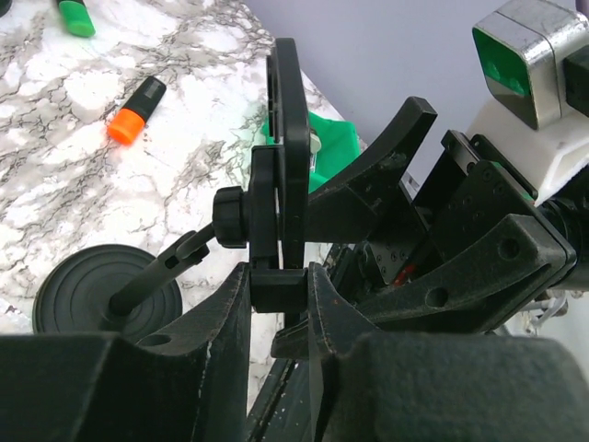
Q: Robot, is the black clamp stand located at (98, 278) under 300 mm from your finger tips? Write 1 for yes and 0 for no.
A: 1
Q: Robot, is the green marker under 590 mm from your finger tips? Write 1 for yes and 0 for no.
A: 1
